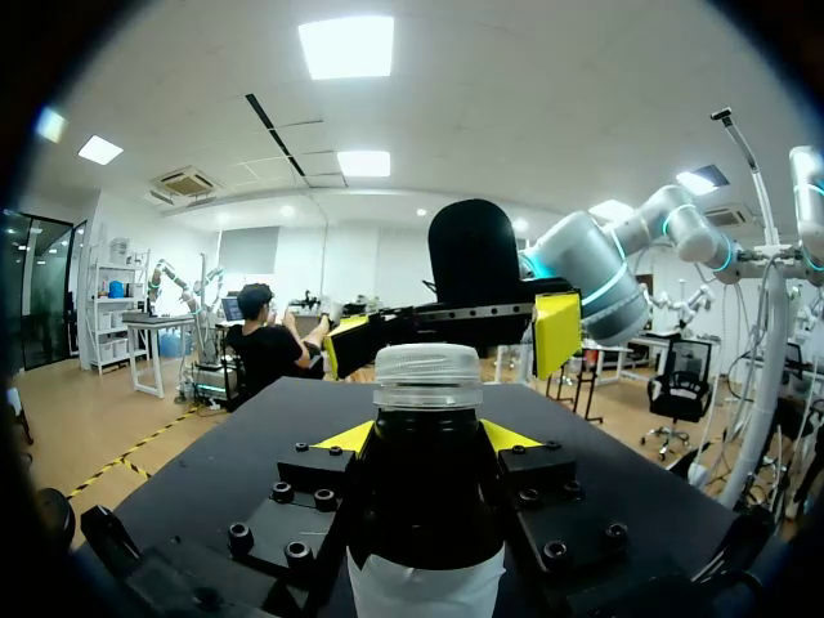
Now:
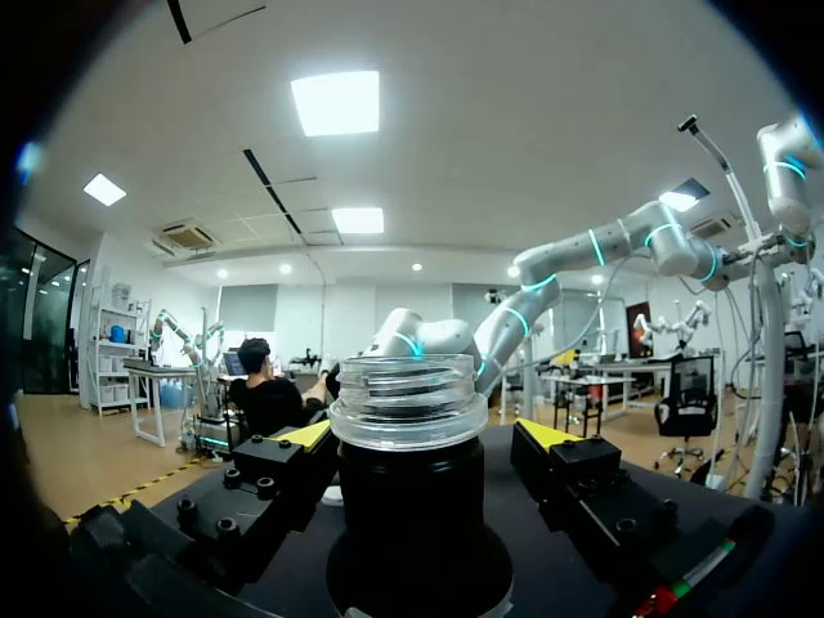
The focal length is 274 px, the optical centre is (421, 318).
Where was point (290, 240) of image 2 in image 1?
[292, 182]
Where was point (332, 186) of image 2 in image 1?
[338, 128]
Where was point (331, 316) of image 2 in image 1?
[332, 258]
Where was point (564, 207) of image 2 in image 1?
[578, 168]
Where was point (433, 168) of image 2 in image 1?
[445, 114]
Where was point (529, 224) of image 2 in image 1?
[540, 180]
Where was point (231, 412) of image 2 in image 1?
[228, 358]
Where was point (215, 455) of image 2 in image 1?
[213, 402]
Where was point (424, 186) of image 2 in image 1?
[434, 132]
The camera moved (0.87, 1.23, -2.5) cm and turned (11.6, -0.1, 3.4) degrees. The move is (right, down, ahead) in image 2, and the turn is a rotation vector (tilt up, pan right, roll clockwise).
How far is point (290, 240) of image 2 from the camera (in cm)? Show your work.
In image 1: (292, 182)
Lens distortion: too large to triangulate
Estimated depth ≈ 305.0 cm
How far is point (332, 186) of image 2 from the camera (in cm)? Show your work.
In image 1: (338, 128)
Lens distortion: too large to triangulate
Estimated depth ≈ 211.6 cm
